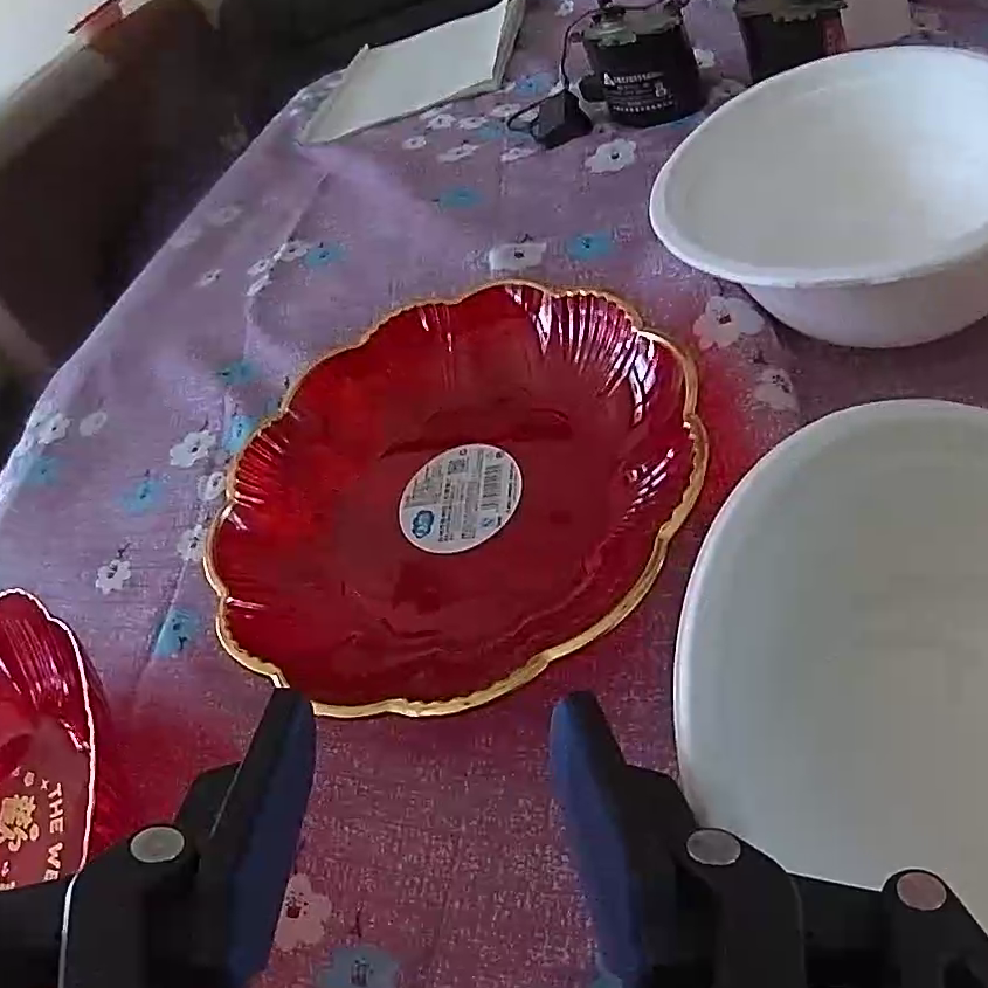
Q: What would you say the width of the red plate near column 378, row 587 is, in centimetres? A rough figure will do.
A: 16 centimetres
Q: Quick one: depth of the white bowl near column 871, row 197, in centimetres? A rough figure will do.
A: 21 centimetres
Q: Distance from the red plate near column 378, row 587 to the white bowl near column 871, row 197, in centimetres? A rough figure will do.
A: 23 centimetres
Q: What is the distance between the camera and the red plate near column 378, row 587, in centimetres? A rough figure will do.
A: 23 centimetres
